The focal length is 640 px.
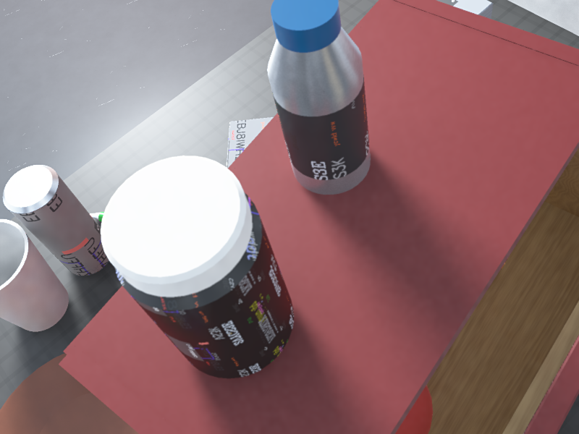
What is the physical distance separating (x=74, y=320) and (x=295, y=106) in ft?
1.441

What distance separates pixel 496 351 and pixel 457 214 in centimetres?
13.0

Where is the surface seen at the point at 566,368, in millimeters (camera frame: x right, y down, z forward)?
(134, 73, 307)

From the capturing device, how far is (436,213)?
0.346 m

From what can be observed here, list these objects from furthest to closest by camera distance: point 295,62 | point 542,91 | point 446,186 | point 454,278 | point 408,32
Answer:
point 408,32 → point 542,91 → point 446,186 → point 454,278 → point 295,62

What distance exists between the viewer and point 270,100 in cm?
76.2

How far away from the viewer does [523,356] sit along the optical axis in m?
0.419

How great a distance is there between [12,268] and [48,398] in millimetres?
138

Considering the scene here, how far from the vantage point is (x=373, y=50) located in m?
0.417

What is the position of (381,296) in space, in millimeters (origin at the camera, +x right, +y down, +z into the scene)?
(47, 41, 325)

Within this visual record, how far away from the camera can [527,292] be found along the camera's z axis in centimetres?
44.1

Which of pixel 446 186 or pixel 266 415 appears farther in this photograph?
pixel 446 186

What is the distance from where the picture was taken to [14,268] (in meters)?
0.646

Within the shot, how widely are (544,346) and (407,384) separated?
16.5 cm

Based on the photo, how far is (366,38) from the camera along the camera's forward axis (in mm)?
424

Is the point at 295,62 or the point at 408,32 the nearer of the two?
the point at 295,62

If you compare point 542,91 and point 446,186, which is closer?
point 446,186

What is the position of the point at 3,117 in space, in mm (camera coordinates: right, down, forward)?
(-771, -268, 1714)

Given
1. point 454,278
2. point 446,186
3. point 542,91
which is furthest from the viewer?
point 542,91

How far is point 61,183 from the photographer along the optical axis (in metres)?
0.583

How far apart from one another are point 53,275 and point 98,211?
4.35 inches

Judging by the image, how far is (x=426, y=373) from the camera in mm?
302

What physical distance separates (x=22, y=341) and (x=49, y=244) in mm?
111
